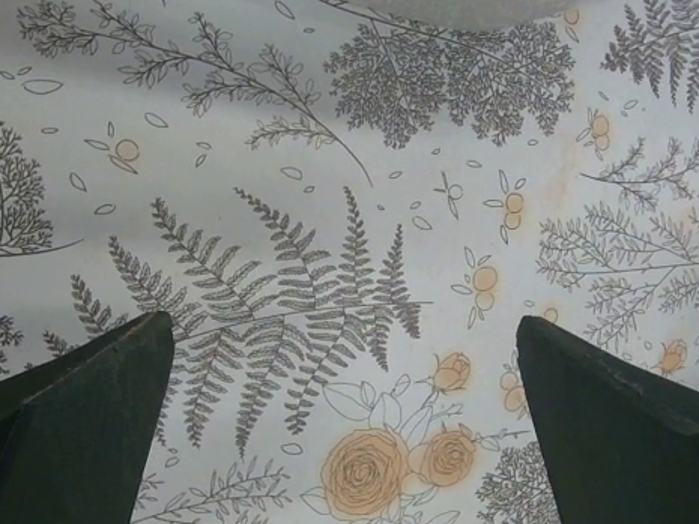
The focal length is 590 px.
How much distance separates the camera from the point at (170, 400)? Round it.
21 centimetres.
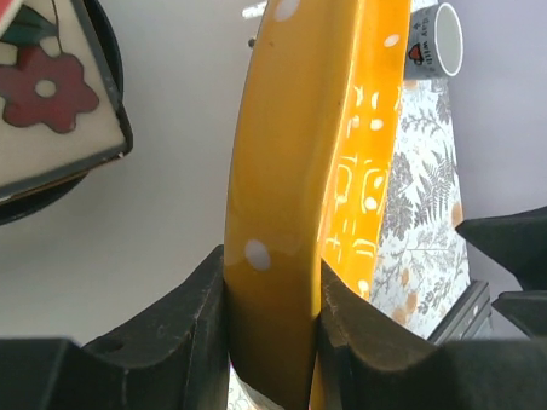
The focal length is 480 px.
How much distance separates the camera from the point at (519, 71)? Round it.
64 centimetres.
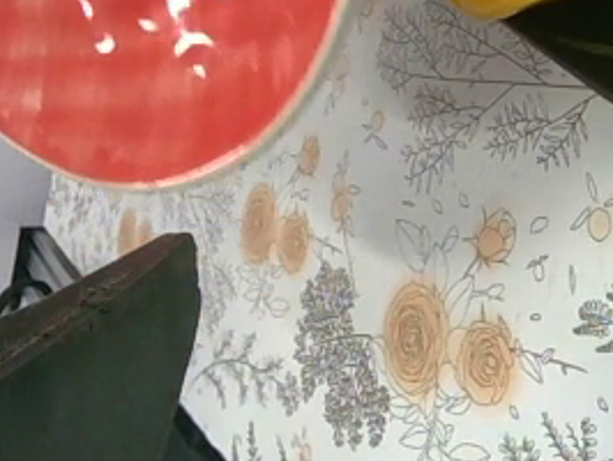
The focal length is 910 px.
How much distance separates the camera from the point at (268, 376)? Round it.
43 centimetres.
